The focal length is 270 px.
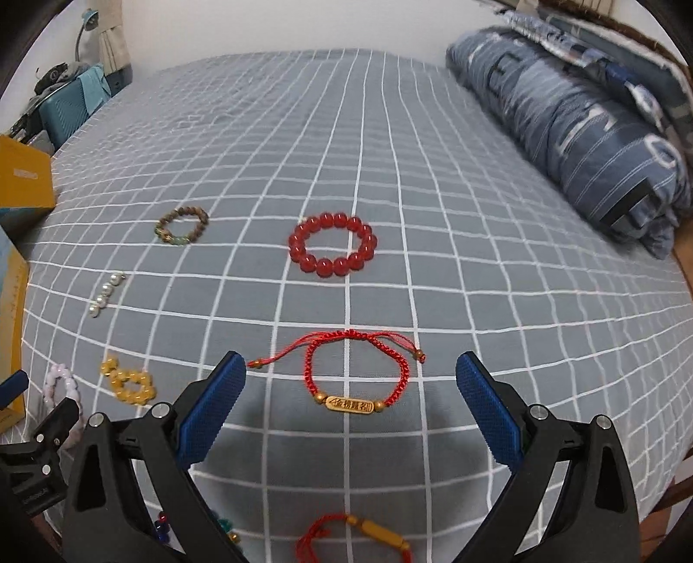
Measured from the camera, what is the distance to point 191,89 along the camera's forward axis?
549mm

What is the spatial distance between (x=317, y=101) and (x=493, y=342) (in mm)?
579

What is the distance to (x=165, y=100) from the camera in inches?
20.45

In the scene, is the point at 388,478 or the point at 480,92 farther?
the point at 480,92

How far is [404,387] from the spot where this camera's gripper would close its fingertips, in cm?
5.5

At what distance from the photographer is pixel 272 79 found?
1.917 feet

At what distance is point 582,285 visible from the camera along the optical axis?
0.226 metres

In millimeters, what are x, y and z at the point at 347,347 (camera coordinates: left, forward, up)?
(5, 177, -44)

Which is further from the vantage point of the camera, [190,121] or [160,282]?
[190,121]

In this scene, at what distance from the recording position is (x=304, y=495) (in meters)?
0.119

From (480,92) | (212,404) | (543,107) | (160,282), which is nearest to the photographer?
(212,404)

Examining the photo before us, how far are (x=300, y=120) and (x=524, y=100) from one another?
48.3cm

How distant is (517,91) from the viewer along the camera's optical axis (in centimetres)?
40.5

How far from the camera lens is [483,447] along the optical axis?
14.1cm

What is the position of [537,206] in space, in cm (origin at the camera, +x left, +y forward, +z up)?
(-27.9, 32.6, 11.6)

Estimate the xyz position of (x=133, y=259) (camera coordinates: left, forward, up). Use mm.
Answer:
(216, 195, 22)

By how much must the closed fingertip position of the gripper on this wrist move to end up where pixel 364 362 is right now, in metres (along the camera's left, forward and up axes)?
(-0.006, 0.043, -0.016)

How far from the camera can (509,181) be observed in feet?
1.193

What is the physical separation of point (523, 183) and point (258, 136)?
1.493ft

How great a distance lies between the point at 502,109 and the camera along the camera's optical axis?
49.6 cm

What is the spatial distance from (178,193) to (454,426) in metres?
0.364

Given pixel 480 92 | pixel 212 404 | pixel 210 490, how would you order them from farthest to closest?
pixel 480 92 → pixel 210 490 → pixel 212 404

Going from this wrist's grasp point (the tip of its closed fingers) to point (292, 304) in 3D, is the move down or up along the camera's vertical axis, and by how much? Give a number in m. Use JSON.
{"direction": "up", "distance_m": 0.021}

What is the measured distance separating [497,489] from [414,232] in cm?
23.4

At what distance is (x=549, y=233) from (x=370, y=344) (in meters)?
0.284

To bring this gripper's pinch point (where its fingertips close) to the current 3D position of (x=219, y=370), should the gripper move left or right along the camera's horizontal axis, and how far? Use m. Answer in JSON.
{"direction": "left", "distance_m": 0.052}

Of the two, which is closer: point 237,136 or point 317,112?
point 237,136
